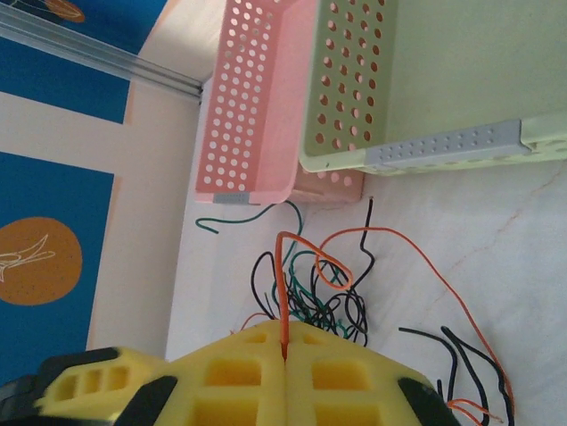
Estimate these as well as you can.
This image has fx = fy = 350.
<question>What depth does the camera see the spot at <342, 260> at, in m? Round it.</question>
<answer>Roughly 0.32 meters from the viewpoint.</answer>
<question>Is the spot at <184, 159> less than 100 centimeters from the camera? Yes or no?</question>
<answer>yes</answer>
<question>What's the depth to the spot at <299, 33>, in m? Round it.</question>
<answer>I'd estimate 0.43 meters.</answer>
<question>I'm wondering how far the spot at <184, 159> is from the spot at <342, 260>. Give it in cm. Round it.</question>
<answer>About 59 centimeters, straight-line.</answer>
